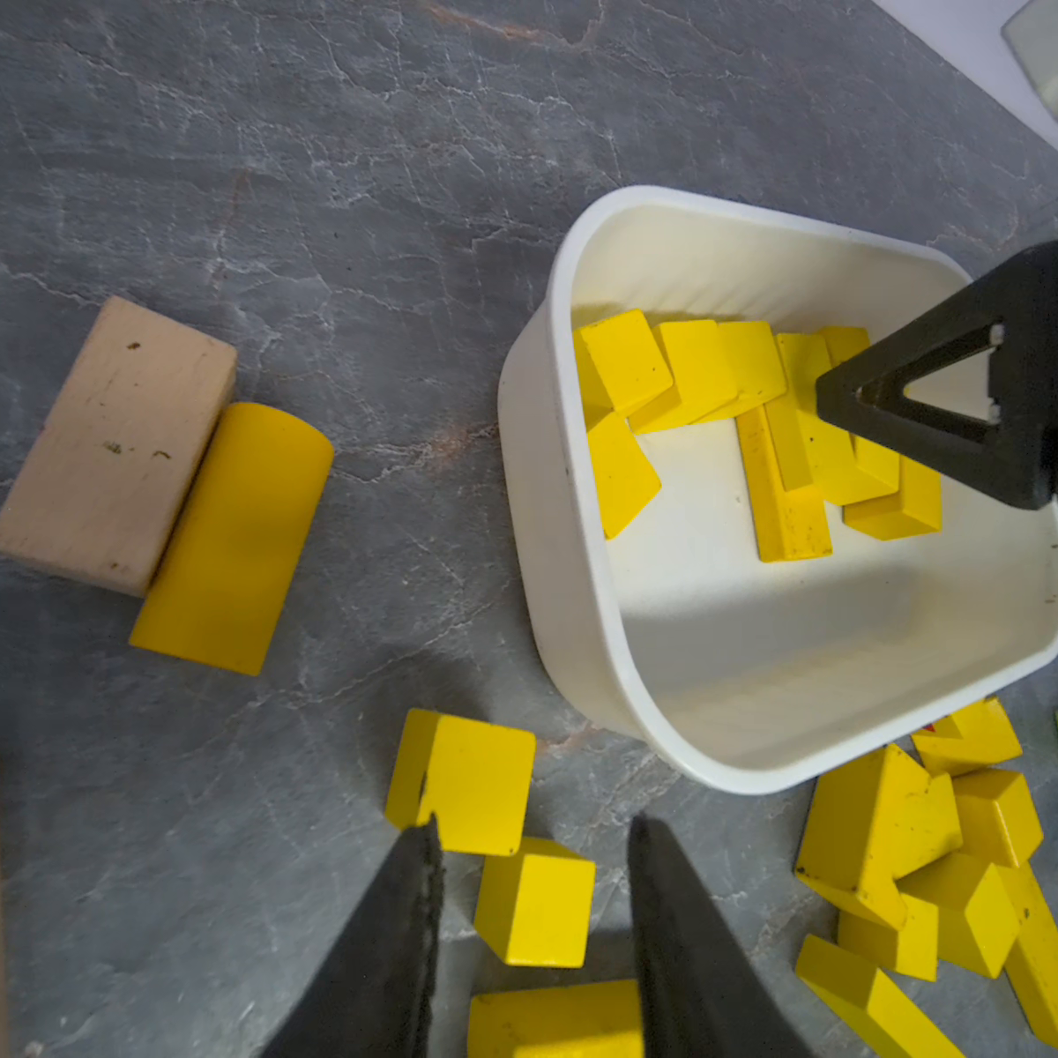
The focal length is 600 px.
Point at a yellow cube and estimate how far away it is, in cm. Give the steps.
Pixel: (535, 904)
Edges: (478, 894), (591, 912)
Apparent size = sqrt((591 - 478)**2 + (912 - 894)**2) = 114 px
Physical size ~ 3.3 cm
Distance = focal length * physical size / apparent size = 600 * 3.3 / 114 = 17.4 cm
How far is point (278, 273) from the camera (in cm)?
18.7
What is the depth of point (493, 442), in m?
0.211
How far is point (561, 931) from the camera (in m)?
0.163
